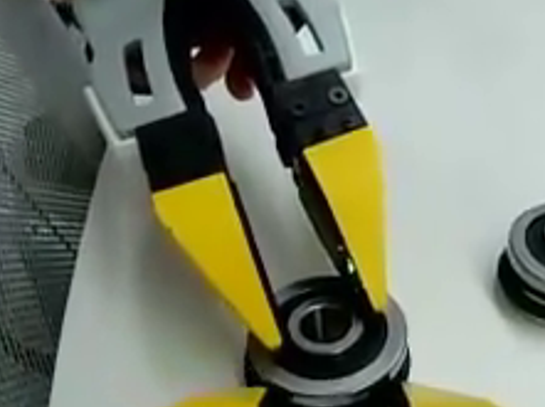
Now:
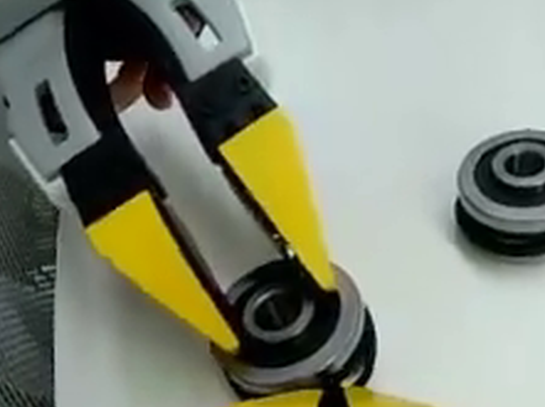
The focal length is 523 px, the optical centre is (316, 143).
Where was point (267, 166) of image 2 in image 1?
[348, 180]
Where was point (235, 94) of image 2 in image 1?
[328, 104]
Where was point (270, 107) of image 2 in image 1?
[359, 125]
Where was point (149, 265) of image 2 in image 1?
[209, 244]
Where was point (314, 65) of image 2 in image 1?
[380, 98]
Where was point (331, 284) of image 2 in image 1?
[382, 309]
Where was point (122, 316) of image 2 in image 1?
[149, 292]
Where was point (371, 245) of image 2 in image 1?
[413, 279]
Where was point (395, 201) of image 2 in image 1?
[443, 243]
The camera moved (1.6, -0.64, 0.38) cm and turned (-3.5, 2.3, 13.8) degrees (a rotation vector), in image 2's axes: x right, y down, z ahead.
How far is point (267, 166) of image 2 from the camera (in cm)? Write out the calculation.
In image 1: (348, 180)
Lens distortion: small
Corrected for the turn = (348, 180) rotated by (3.5, -2.3, -13.8) degrees = (331, 142)
Shift in x = 331 - 267 = 64 px
Pixels from centre = 331 - 316 = 15 px
Depth = (focal length * move right - pixels from centre * move ahead) / shift = (523 * 1.6 - 15 * 0.38) / 64 = (836.8 - 5.7) / 64 = 831.1 / 64 = 13.0 cm
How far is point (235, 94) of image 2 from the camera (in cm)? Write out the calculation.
In image 1: (328, 104)
Lens distortion: small
Corrected for the turn = (328, 104) rotated by (3.5, -2.3, -13.8) degrees = (294, 73)
Shift in x = 294 - 235 = 59 px
Pixels from centre = 294 - 316 = -22 px
Depth = (focal length * move right - pixels from centre * move ahead) / shift = (523 * 1.6 - (-22) * 0.38) / 59 = (836.8 - (-8.36)) / 59 = 845.16 / 59 = 14.3 cm
